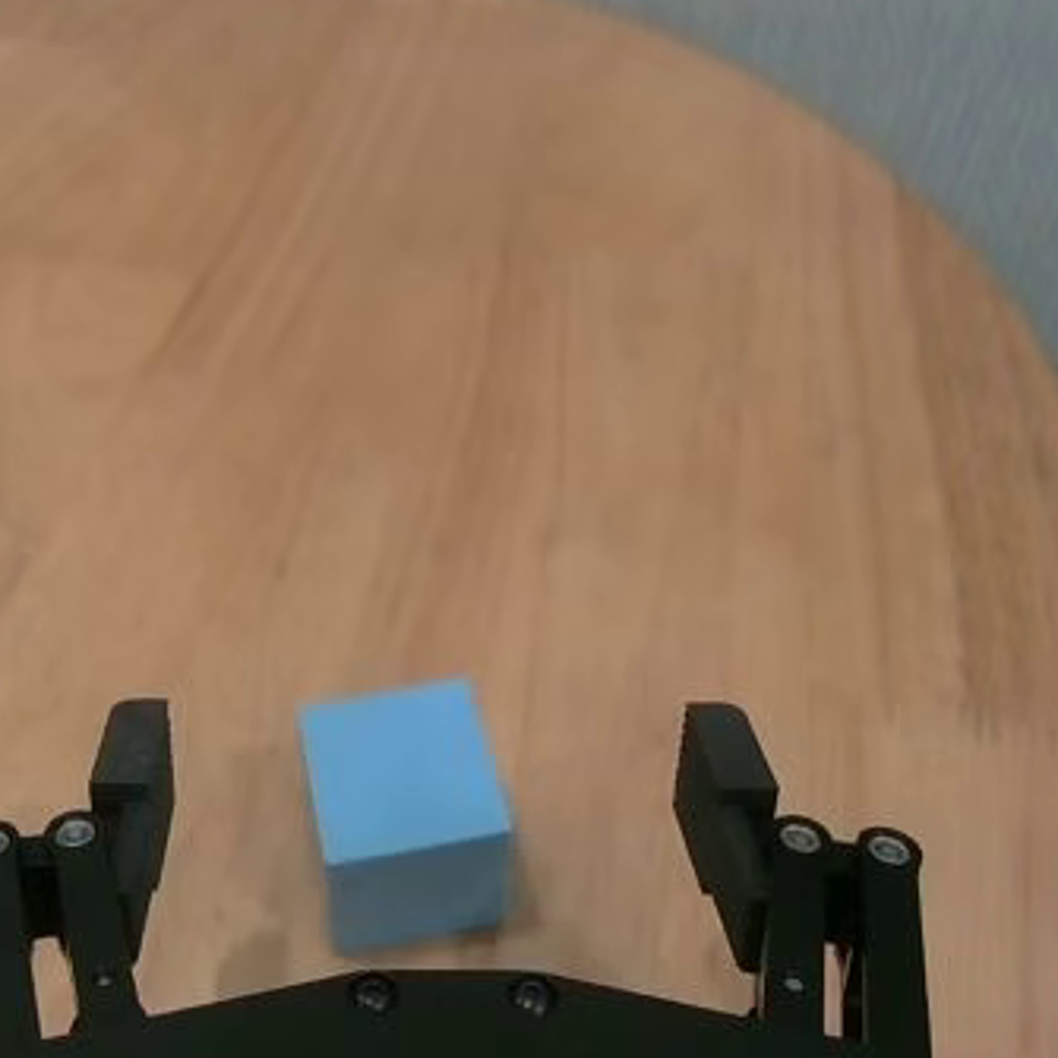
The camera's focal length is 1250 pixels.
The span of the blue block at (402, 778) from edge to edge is 0.03 metres.
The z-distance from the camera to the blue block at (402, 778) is 0.20 metres.
